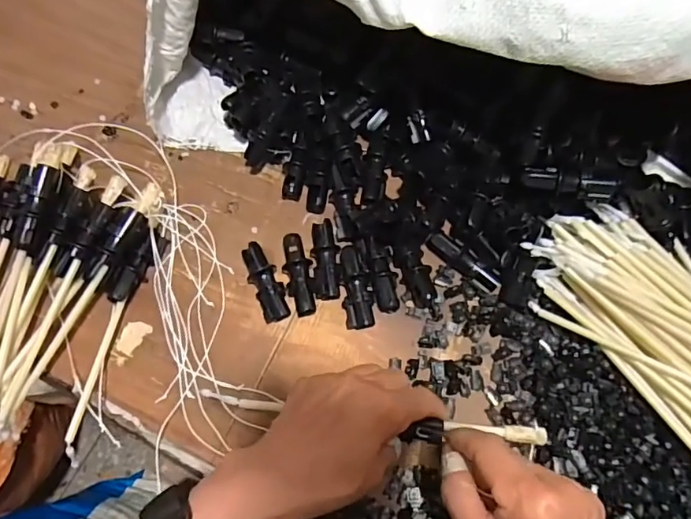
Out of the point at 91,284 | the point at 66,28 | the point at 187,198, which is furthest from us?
the point at 66,28

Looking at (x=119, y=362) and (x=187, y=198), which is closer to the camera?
(x=119, y=362)

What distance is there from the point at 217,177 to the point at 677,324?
384 millimetres

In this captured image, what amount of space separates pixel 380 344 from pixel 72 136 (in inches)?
12.16

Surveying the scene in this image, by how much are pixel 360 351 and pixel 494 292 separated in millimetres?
120

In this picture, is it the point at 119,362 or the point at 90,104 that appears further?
the point at 90,104

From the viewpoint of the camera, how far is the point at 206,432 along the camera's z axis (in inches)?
15.29

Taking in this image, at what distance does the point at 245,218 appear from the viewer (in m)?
0.449

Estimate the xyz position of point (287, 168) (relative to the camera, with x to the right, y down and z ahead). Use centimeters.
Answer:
(-5.2, -8.0, 45.2)

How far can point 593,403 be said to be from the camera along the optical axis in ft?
1.286

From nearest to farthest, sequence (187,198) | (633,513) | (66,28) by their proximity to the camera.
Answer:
(633,513) < (187,198) < (66,28)

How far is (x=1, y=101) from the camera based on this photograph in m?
0.476

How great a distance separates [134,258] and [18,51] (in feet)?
0.876

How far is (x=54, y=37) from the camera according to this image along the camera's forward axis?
0.498 meters

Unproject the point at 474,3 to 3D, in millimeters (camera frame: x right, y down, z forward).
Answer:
(77, -153, 311)

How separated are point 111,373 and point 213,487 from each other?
0.574 ft

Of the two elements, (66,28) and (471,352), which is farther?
(66,28)

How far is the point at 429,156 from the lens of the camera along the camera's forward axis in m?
0.439

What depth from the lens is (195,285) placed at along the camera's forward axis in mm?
424

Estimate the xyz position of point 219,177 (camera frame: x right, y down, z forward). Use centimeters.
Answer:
(-11.4, -7.4, 46.1)

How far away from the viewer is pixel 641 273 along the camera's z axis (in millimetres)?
393

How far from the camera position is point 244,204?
1.491 ft

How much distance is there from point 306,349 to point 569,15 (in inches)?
11.42
